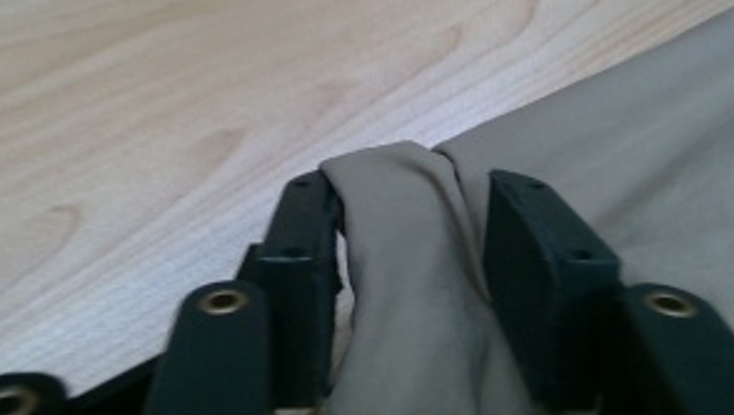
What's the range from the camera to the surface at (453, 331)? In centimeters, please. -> 11.5
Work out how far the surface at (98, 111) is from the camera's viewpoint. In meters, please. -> 0.163
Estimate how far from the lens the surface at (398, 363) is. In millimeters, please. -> 106
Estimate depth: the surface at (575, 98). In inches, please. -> 6.6
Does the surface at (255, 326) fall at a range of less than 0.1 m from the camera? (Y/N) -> Y
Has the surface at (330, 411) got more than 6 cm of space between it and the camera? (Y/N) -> Y
